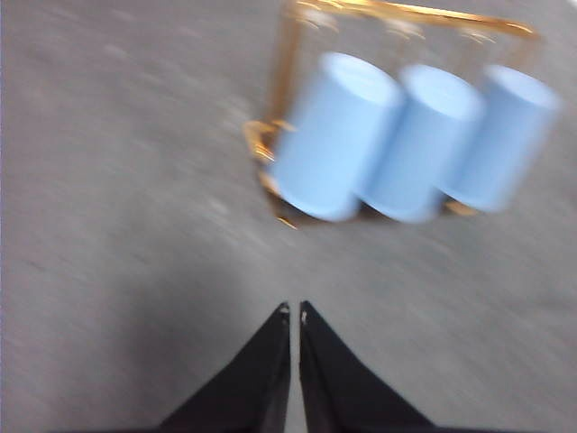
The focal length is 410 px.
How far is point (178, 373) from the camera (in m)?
0.29
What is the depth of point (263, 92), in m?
0.50
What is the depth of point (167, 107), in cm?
44.2
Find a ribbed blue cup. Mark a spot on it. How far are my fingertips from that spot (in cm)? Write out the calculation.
Where the fingertips would meet: pixel (298, 315), depth ≈ 12.3 cm
Ribbed blue cup: pixel (343, 116), depth ≈ 28.8 cm
Ahead = object depth - fingertip depth = 28.8 - 12.3 = 16.5 cm
Right of the fingertips ≈ 3.3 cm
Down from the fingertips ≈ -10.0 cm
Total distance = sqrt(ahead^2 + right^2 + down^2) = sqrt(16.5^2 + 3.3^2 + (-10.0)^2) = 19.6 cm
